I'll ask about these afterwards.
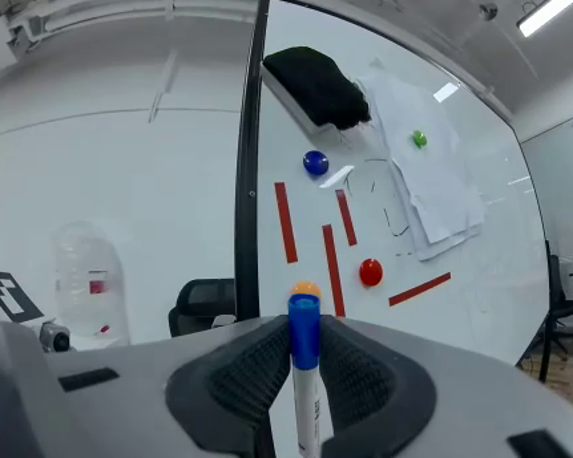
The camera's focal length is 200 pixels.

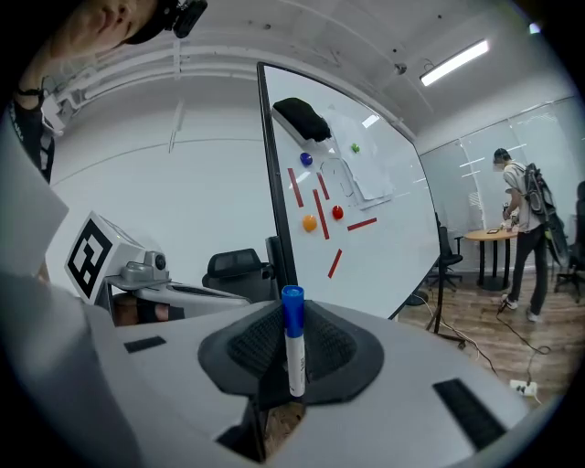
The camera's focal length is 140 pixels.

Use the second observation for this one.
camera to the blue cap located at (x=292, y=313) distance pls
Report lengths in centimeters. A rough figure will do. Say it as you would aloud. Ten centimetres.
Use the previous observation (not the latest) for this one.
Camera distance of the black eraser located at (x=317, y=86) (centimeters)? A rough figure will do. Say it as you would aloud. Eighteen centimetres.
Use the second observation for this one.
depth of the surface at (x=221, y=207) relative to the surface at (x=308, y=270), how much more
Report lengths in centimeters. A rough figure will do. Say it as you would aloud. Seventy-six centimetres.
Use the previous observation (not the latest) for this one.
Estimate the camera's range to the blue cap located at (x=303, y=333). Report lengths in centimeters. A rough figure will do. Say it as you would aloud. Ten centimetres.
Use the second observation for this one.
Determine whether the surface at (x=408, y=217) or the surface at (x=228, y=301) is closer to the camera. The surface at (x=228, y=301).
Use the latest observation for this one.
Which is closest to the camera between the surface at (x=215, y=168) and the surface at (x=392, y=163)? The surface at (x=392, y=163).
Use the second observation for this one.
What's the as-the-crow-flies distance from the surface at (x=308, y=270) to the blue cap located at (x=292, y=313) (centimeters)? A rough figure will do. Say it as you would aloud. Fifteen centimetres.
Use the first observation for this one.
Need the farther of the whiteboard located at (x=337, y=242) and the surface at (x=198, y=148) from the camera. The surface at (x=198, y=148).
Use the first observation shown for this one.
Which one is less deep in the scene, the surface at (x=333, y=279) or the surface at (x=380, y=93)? The surface at (x=333, y=279).
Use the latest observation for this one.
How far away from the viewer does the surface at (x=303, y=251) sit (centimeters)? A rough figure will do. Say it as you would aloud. Twenty-five centimetres.
